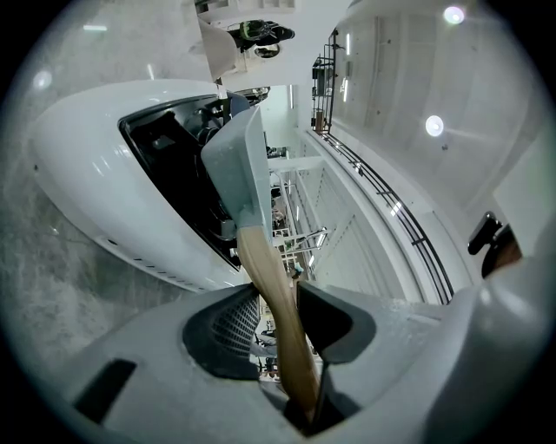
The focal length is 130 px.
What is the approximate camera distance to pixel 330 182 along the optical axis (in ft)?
11.087

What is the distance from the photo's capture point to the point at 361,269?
2.421 m

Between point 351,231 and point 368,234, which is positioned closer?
point 368,234

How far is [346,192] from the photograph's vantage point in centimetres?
245.6

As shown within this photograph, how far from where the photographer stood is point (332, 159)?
10.253 ft

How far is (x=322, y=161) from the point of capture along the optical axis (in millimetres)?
3167

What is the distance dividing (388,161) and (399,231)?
3157mm

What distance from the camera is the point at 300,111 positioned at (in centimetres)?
383.7

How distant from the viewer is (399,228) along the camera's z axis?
5.318 feet

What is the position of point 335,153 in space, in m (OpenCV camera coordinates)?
(1.592, -1.790, 3.227)

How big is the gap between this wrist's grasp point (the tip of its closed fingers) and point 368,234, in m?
2.370

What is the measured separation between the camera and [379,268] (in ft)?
6.196

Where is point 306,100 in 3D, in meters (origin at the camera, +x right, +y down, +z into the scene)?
(0.965, -4.025, 3.524)

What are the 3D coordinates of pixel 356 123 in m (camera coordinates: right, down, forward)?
(3.489, -4.197, 4.554)

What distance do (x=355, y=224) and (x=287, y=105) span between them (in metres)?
5.012

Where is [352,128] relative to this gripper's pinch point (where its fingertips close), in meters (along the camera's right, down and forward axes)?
(3.306, -4.040, 4.612)

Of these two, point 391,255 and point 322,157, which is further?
point 322,157

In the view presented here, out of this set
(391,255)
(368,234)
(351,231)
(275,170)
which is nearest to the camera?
(391,255)

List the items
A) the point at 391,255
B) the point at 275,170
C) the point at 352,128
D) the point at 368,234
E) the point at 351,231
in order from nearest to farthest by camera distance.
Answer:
the point at 391,255 < the point at 368,234 < the point at 351,231 < the point at 275,170 < the point at 352,128

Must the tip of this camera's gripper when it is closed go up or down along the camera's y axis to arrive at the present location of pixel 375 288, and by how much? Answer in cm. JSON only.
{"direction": "down", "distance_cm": 127.8}

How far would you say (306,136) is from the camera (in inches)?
167.52

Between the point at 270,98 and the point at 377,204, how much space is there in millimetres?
5129

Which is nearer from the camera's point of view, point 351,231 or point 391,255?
point 391,255

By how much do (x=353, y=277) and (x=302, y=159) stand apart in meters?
3.195

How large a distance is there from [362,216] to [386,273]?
1.002 metres

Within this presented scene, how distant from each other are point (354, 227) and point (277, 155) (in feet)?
14.340
